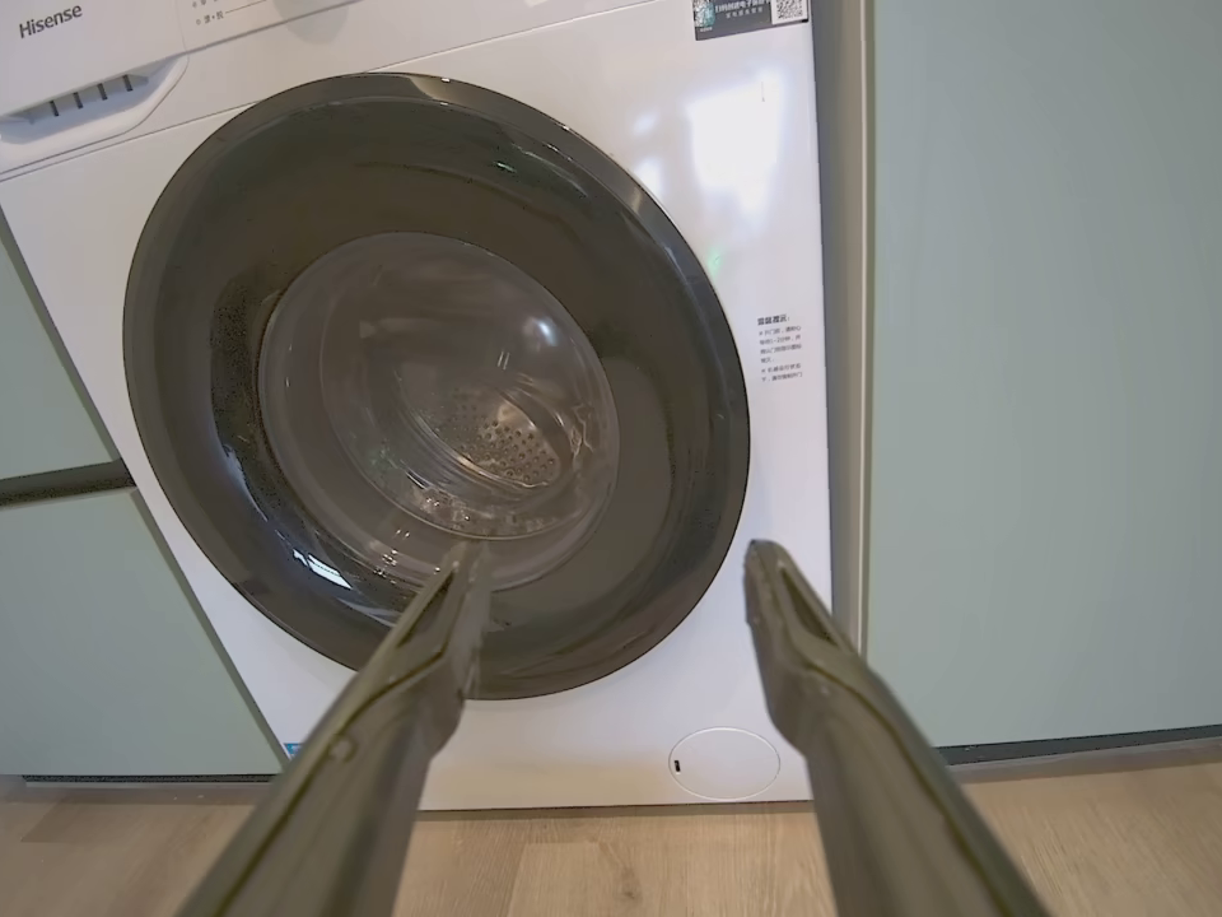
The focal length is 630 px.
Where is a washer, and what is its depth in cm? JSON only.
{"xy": [413, 227], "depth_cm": 44.6}
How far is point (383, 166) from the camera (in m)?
0.421
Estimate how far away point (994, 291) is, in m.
0.450
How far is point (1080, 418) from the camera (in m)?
0.482
